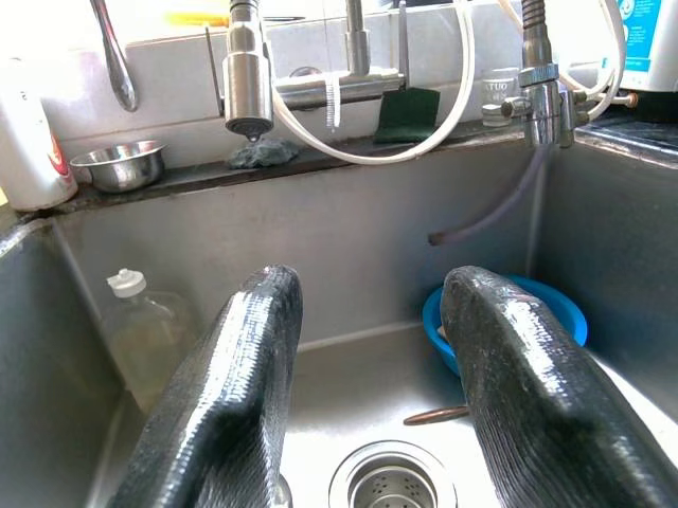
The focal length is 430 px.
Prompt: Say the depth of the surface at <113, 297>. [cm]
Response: Roughly 40.7cm.

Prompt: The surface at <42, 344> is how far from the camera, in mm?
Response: Estimated at 341mm.

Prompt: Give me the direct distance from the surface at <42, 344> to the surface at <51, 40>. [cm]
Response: That's roughly 28.5cm.

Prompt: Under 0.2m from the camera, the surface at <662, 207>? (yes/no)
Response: no

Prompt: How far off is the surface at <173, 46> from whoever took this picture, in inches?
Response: Roughly 16.4in from the viewpoint.

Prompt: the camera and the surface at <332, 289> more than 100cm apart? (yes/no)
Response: no

